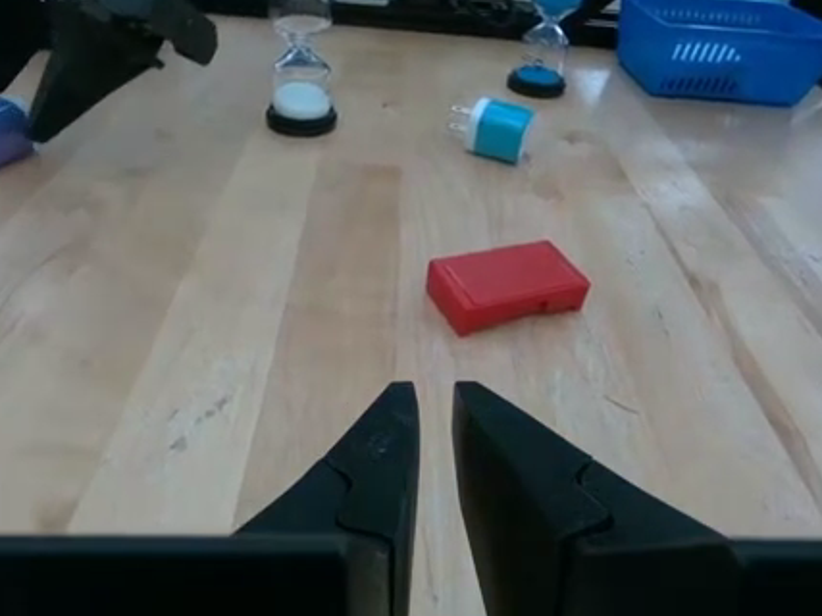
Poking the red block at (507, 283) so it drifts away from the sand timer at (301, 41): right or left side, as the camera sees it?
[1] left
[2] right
1
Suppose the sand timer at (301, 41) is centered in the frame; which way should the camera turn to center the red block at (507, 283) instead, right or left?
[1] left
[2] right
2
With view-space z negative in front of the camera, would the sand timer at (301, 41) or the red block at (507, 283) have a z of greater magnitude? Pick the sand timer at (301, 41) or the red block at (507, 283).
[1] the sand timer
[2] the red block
1
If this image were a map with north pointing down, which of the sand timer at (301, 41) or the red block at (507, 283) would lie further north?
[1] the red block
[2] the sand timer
1
